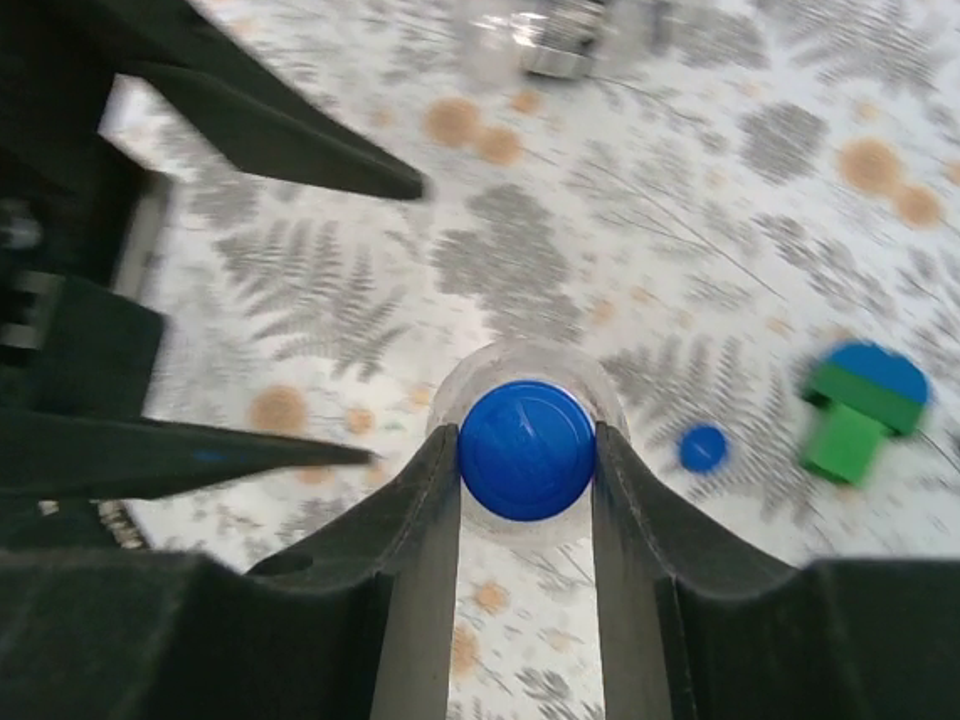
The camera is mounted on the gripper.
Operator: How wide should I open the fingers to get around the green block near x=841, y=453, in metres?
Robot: 0.032m
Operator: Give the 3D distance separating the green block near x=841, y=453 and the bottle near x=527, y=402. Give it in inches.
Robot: 11.5in
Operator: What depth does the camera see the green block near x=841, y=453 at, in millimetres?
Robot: 369mm
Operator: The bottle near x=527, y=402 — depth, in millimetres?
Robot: 139mm
